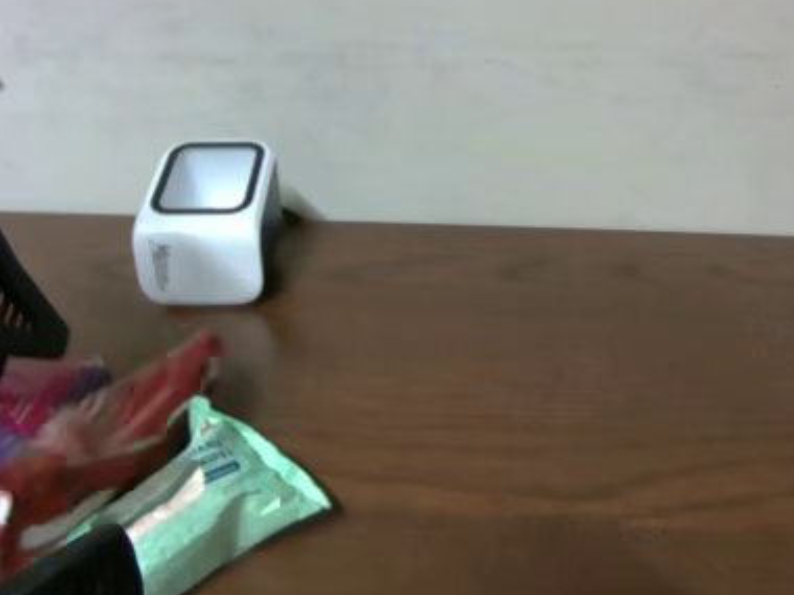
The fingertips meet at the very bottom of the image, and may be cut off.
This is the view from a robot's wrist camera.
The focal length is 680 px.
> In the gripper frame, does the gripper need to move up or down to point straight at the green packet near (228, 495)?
down
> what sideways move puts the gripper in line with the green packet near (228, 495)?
3.8 in to the left
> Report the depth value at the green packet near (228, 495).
~10.8 in
